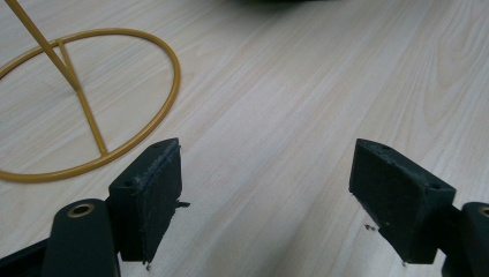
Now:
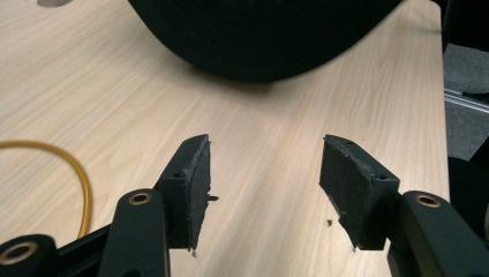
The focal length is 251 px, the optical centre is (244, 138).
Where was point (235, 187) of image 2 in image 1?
[312, 83]
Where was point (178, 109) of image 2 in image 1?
[259, 20]
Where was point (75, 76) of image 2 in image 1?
out of view
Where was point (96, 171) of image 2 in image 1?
[184, 57]
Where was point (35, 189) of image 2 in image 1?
[134, 64]
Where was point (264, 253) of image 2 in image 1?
[337, 135]
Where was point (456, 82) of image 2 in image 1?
out of view
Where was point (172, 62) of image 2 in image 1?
out of view
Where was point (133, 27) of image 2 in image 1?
out of view
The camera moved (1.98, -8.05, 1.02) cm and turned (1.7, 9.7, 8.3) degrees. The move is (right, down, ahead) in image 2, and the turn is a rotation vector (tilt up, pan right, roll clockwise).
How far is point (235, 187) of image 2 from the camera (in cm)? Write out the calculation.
In image 1: (312, 83)
Lens distortion: small
With the camera's turn undone = (312, 83) rotated by (-1.7, -9.7, -8.3) degrees = (260, 86)
Disparity in y = 86 - 187 = -101 px
Pixels from centre = 86 - 138 = -52 px
Depth = (focal length * move down - pixels from centre * move ahead) / disparity = (251 * (-8.05) - (-52) * 1.02) / (-101) = (-2020.55 - (-53.04)) / (-101) = -1967.51 / (-101) = 19.5 cm
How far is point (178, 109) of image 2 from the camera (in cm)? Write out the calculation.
In image 1: (259, 20)
Lens distortion: small
With the camera's turn undone = (259, 20) rotated by (-1.7, -9.7, -8.3) degrees = (200, 30)
Disparity in y = 30 - 109 = -79 px
Pixels from centre = 30 - 138 = -108 px
Depth = (focal length * move down - pixels from centre * move ahead) / disparity = (251 * (-8.05) - (-108) * 1.02) / (-79) = (-2020.55 - (-110.16)) / (-79) = -1910.39 / (-79) = 24.2 cm
